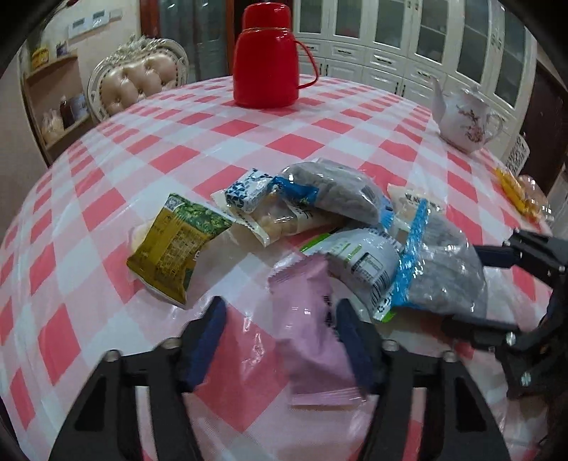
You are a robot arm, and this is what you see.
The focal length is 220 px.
[request] What distance separates point x=209, y=64 from point x=285, y=57 in inches? No need to be exact. Number only.
[reply] 63
[request] Which is nearer in depth, point x=354, y=288 or point x=285, y=57?
[reply] point x=354, y=288
[request] Estimate how far point x=354, y=288 lies from point x=146, y=307 in the physical scene. Use inches. No need to be exact. Number only.
[reply] 5
